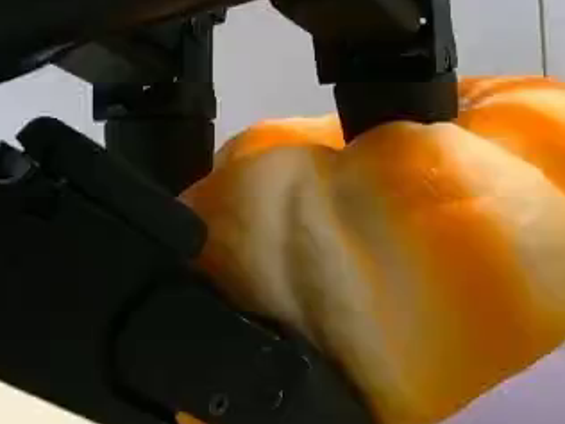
Give me the range from the camera to the surface at <252, 43>. Report lengths in centimetres. ~45.5 centimeters.
Roughly how far is the surface at <86, 407> from the surface at <8, 408> in the actual scene? Report lengths in centimetres. ~24.2 centimeters.
The surface at <497, 50> farther than the surface at <8, 408> by? Report lengths in centimetres. ~15.6 centimeters.
Compute the depth of the surface at <86, 407> in camera coordinates. Report lengths in centimetres. ~9.2 centimeters.
